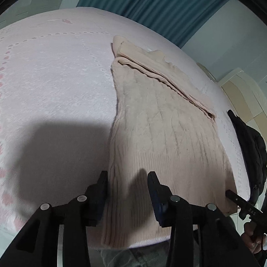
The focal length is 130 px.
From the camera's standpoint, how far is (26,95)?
0.110 metres

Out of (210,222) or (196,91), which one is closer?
(210,222)

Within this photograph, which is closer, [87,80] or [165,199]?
[165,199]

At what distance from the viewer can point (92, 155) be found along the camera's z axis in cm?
12.3

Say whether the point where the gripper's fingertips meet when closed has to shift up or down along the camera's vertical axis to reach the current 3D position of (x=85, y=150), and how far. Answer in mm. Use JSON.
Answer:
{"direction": "up", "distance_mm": 27}

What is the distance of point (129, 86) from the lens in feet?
0.672

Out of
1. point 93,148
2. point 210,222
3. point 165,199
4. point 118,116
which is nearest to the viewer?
point 210,222

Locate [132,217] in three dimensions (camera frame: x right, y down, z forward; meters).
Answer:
(0.000, 0.078, 0.101)

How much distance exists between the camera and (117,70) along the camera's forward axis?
217mm

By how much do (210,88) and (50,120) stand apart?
987mm

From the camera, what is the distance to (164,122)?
0.197 meters

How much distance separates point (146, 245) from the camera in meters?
0.094

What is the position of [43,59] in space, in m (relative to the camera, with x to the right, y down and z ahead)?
(-0.152, -0.131, 0.149)

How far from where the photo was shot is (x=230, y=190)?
0.193 m

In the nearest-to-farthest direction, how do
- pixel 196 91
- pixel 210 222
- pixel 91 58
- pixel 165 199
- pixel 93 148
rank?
pixel 210 222
pixel 165 199
pixel 93 148
pixel 91 58
pixel 196 91

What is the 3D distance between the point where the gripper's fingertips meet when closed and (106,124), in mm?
64

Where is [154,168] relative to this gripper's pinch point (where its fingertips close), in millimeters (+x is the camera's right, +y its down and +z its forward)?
(30, -3, 16)

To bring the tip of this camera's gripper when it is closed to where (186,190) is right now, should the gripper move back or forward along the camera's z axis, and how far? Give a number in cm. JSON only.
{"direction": "forward", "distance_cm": 2.5}

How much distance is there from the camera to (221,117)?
0.534 m

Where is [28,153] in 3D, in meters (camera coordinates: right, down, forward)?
(-0.098, 0.017, 0.088)

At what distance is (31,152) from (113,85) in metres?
0.156

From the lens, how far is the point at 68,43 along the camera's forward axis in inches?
8.09

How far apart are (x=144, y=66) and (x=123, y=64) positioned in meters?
0.049

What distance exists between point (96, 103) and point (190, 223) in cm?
16.0

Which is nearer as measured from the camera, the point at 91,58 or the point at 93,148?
the point at 93,148

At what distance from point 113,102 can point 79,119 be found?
0.060 meters

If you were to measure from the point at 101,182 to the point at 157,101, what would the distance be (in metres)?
0.173
